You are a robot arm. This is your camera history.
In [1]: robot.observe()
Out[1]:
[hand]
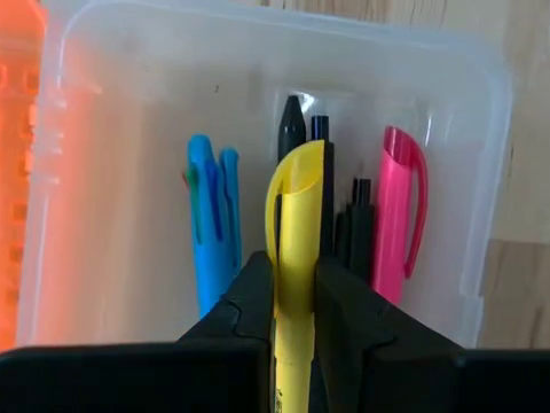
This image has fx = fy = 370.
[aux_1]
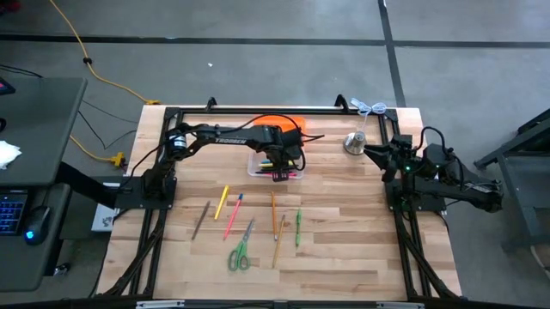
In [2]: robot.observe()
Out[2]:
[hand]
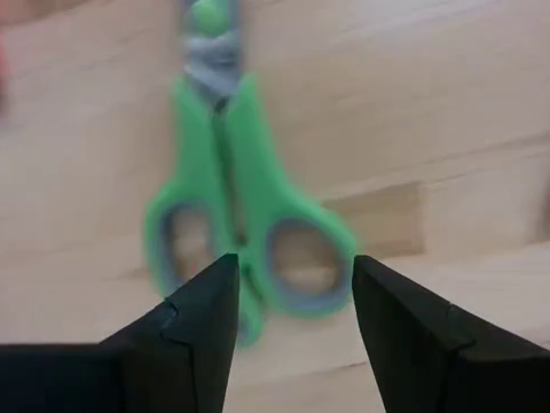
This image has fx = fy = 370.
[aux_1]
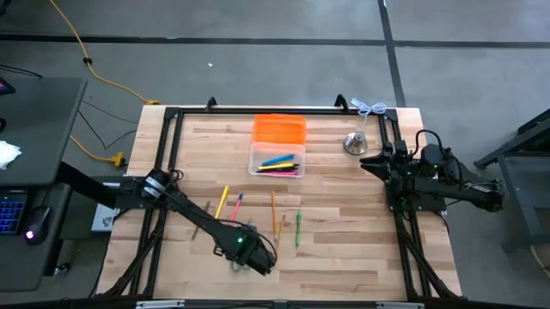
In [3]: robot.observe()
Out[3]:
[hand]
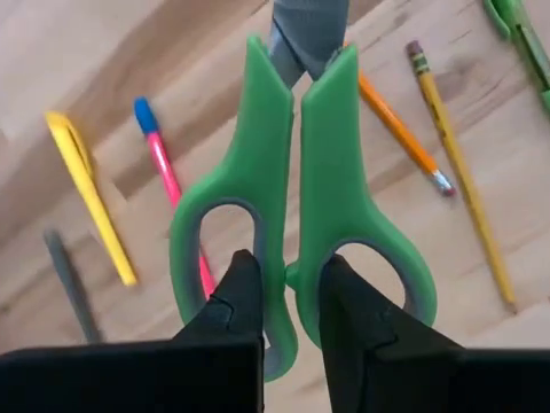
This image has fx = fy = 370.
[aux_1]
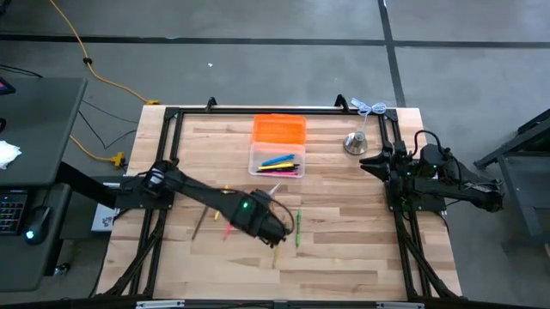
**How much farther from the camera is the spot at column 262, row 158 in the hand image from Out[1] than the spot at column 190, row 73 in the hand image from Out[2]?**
25 mm

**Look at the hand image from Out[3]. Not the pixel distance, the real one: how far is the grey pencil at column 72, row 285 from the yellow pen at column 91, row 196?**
Approx. 73 mm

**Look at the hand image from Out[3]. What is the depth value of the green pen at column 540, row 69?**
Approx. 222 mm

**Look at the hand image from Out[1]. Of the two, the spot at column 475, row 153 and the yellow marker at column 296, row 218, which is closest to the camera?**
The yellow marker at column 296, row 218

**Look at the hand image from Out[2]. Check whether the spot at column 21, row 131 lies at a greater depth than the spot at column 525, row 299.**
No

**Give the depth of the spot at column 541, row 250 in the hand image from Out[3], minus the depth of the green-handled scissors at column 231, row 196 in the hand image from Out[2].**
117 mm

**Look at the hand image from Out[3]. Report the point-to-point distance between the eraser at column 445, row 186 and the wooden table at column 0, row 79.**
Approx. 315 mm

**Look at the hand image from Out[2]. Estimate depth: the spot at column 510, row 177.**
Approx. 135 mm

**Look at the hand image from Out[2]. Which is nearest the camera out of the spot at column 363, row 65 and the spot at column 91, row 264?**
The spot at column 363, row 65

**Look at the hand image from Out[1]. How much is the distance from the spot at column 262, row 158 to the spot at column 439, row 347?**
Approx. 92 mm

